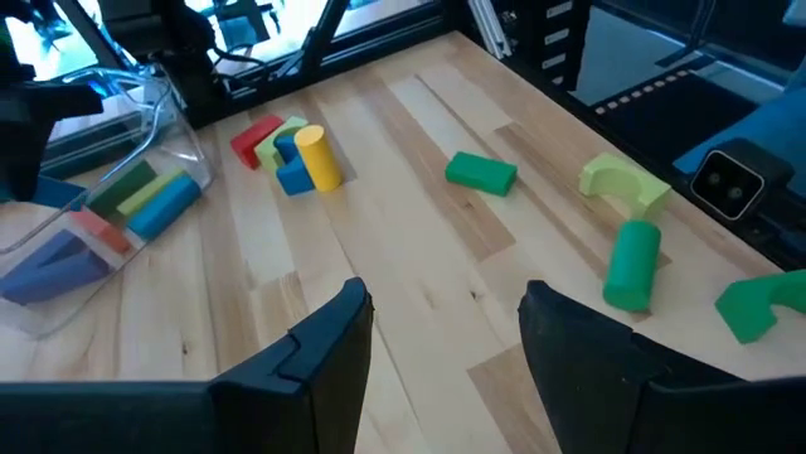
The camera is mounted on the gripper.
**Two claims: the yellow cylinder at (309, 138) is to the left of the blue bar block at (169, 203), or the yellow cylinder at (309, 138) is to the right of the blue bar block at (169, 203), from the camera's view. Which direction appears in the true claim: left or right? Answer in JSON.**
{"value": "right"}

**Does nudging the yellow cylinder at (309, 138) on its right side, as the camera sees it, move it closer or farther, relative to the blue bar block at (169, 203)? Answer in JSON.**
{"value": "closer"}

